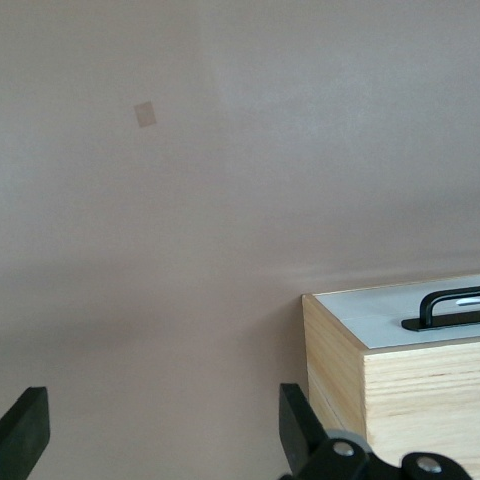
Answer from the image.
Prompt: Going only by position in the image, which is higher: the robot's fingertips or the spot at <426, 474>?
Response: The robot's fingertips.

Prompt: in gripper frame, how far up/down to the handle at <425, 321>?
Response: 1.4 in down.

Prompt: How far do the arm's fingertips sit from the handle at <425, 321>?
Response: About 13.5 in.

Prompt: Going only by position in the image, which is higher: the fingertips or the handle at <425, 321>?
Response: The handle at <425, 321>.

